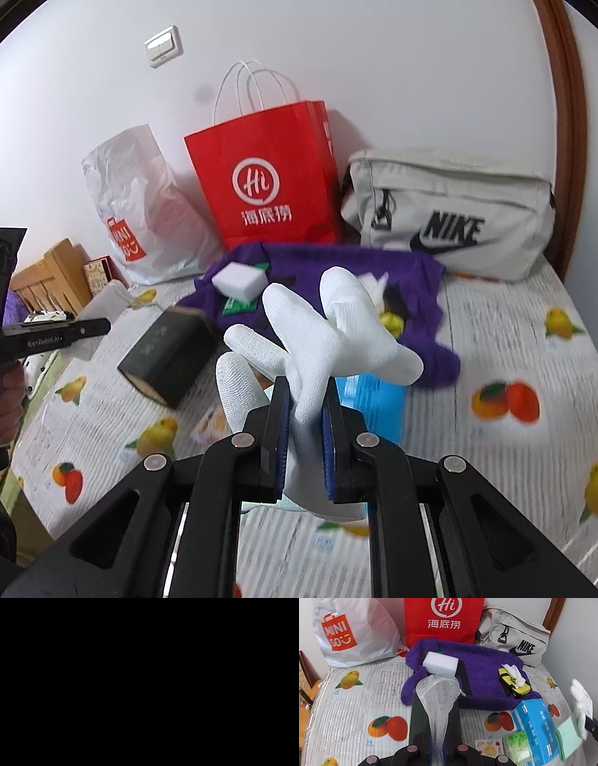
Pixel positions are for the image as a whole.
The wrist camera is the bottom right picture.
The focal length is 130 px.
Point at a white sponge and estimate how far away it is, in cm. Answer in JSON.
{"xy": [440, 663], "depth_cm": 30.2}
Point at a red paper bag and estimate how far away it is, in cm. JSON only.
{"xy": [444, 604], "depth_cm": 29.5}
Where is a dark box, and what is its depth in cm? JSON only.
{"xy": [418, 722], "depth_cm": 18.8}
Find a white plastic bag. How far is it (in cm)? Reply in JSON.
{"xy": [349, 615], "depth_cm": 19.1}
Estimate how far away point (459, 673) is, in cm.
34.6
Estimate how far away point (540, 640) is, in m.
0.368
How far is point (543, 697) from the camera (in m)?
0.337
